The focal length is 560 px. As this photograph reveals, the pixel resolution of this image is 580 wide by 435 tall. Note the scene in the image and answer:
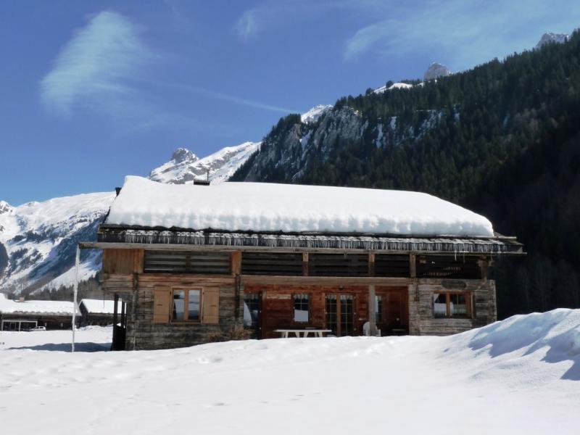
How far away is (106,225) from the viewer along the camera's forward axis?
19266 millimetres

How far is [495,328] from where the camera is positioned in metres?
10.3

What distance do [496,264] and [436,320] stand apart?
2431 inches

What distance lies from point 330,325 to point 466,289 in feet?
17.8

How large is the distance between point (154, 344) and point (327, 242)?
707cm

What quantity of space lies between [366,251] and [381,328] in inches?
149

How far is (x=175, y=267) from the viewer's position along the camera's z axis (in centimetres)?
2002

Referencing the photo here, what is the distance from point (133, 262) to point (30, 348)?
25.7 feet

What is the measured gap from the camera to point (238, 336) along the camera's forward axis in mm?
19891

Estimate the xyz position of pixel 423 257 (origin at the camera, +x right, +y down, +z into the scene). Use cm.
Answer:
(514, 156, 2145)

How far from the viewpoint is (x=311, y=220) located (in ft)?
68.7

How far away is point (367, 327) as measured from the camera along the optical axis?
67.6 feet

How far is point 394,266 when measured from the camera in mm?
21359

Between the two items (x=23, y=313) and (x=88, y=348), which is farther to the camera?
(x=23, y=313)

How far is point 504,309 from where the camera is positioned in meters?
72.1

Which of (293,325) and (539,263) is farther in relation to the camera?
(539,263)

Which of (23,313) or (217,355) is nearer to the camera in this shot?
(217,355)

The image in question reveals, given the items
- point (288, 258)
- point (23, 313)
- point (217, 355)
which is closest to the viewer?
point (217, 355)

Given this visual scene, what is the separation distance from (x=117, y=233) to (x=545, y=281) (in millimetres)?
67378

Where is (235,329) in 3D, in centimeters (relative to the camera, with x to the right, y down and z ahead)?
(-193, 401, 1986)

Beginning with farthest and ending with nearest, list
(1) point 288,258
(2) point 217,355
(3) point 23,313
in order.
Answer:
(3) point 23,313, (1) point 288,258, (2) point 217,355

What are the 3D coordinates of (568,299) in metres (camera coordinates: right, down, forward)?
(35.41, 10.36, 70.50)

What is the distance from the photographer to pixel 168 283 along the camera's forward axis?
65.0ft
